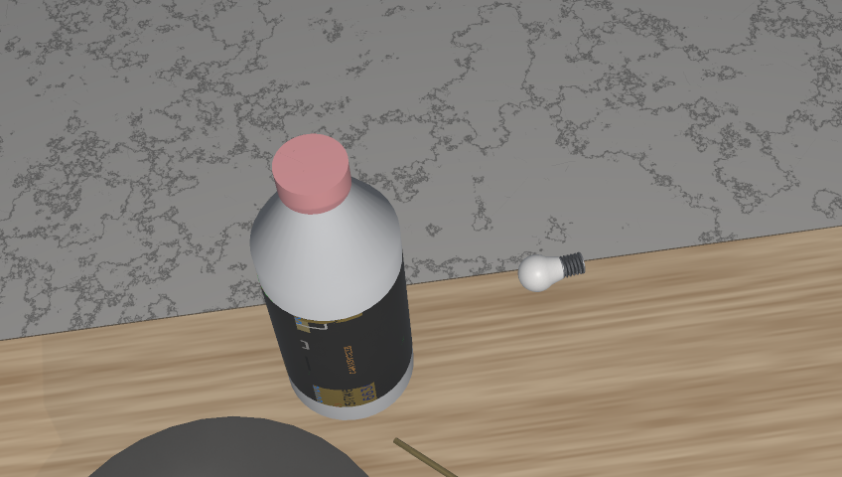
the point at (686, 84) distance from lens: 1555 millimetres
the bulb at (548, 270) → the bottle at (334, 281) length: 159 millimetres
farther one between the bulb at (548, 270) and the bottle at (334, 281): the bulb
